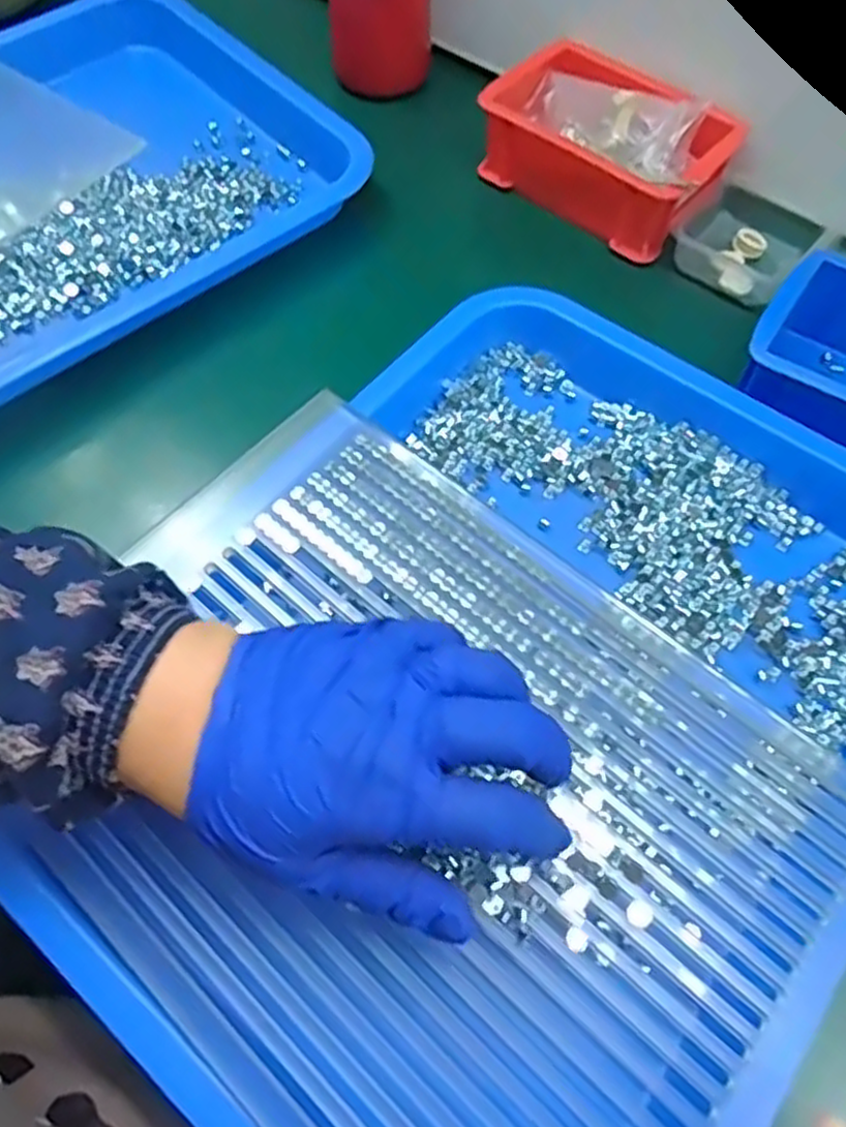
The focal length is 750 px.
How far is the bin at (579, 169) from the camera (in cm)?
48.9
